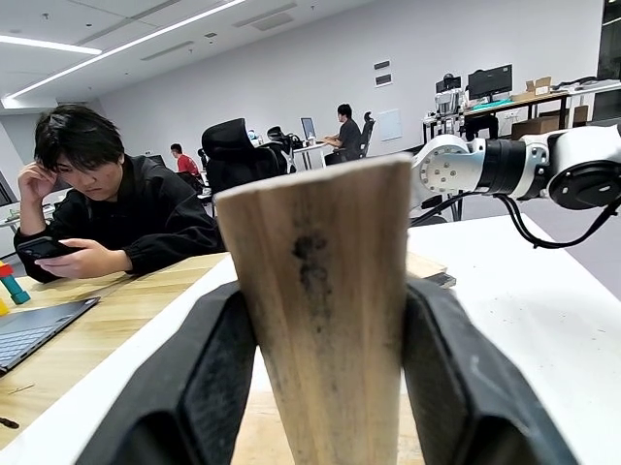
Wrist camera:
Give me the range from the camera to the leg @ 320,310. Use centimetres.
7.2 cm
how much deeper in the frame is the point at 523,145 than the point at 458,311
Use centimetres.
23.2 cm
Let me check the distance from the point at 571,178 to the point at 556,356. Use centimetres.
16.9 cm
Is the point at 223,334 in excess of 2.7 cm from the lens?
yes
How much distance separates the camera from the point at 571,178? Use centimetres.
27.1 cm
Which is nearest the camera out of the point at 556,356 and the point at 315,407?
the point at 315,407
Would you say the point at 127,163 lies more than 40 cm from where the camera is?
yes
